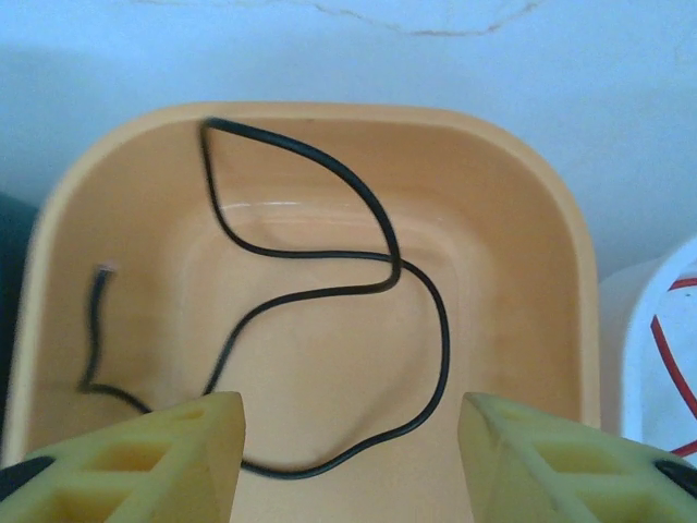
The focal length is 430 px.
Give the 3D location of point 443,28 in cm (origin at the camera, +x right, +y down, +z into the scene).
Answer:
(4.5, -10.7, 19.5)

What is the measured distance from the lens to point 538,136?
188mm

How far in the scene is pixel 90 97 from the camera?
0.199 m

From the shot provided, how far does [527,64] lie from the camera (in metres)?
0.191

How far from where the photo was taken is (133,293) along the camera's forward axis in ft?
0.516

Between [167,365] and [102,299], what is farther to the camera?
[167,365]

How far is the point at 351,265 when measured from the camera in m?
0.182

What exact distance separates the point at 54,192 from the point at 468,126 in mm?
123

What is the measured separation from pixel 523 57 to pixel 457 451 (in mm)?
174

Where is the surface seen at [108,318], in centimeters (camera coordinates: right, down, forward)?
(-8.2, 2.0, 14.7)

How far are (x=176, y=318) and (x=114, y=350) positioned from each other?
30 mm

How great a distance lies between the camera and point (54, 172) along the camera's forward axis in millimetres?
196

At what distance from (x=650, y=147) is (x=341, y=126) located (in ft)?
0.482

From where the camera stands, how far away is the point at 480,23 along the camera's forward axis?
0.194 metres

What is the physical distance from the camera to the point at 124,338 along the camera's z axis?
156mm

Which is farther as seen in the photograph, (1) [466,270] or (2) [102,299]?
(1) [466,270]

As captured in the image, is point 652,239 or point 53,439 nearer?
point 53,439
